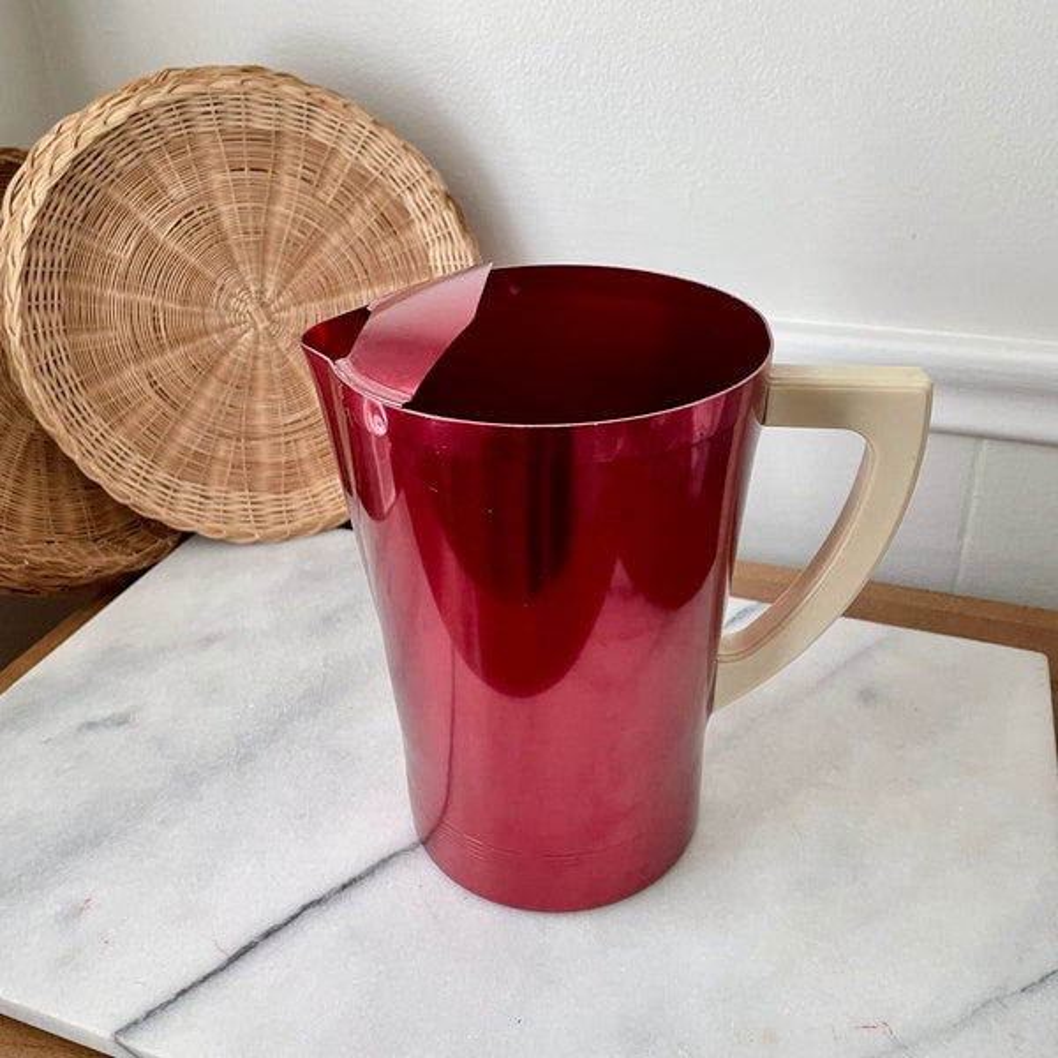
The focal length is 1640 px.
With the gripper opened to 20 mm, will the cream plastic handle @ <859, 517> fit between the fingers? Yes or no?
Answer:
No
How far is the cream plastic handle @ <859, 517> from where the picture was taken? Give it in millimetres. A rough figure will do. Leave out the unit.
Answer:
538
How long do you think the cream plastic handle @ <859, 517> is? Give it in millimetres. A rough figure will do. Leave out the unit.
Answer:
122
